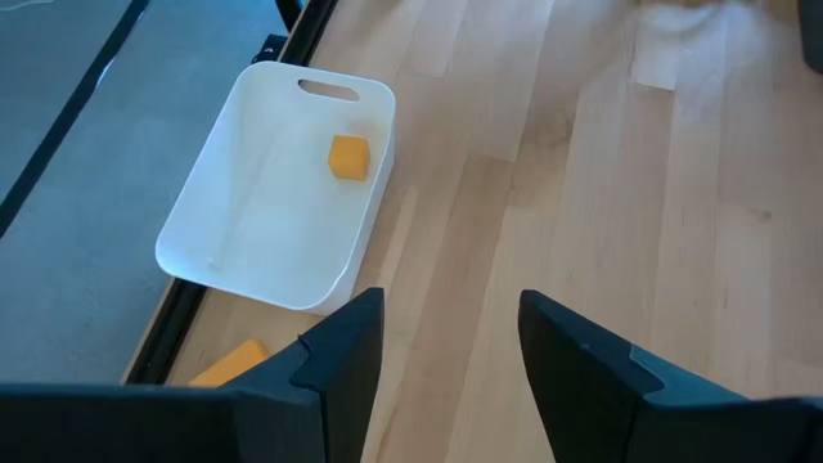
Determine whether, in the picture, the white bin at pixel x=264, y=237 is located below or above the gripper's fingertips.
Above
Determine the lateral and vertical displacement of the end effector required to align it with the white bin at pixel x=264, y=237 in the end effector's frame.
155 mm to the left; 81 mm down
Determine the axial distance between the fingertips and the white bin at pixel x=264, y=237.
Approximately 274 mm
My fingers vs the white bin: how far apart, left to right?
155 mm to the left
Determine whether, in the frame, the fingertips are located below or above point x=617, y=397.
Above
